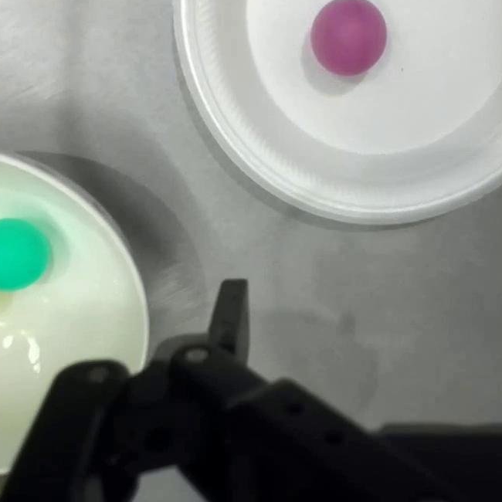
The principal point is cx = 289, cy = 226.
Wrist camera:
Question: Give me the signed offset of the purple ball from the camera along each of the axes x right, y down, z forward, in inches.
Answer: [1.2, -3.7, 11.0]

